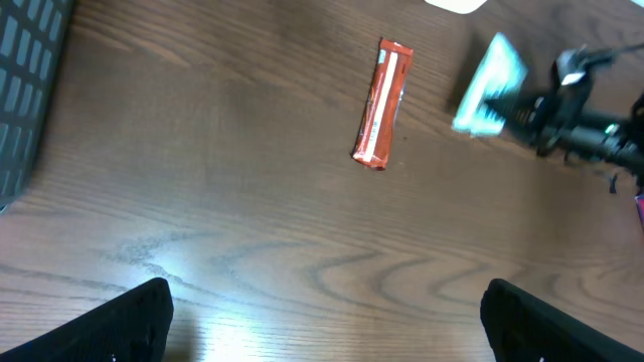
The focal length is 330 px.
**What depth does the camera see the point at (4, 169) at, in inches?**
10.2 in

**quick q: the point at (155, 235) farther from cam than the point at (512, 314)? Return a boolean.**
true

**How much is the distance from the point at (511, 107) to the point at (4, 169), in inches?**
20.6 in

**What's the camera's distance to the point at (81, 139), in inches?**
13.5 in

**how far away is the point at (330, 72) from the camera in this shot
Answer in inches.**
16.8 in

